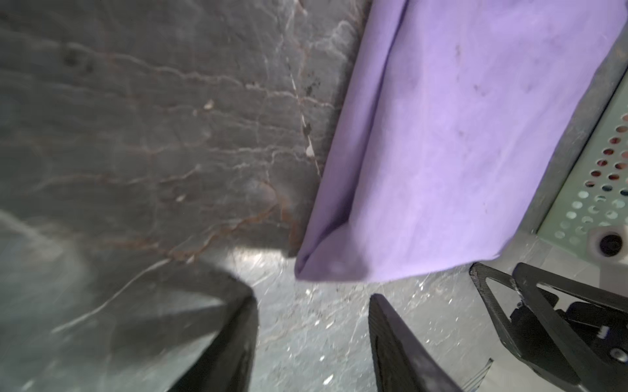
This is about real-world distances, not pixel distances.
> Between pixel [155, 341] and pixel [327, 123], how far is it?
Around 0.097 m.
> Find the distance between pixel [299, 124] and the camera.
About 0.080 m from the camera.
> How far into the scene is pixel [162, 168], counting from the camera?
Close to 0.063 m.
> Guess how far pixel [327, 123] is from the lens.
Maybe 0.085 m.
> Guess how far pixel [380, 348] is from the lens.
It's roughly 0.081 m from the lens.
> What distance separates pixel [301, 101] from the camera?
0.077 m from the camera.
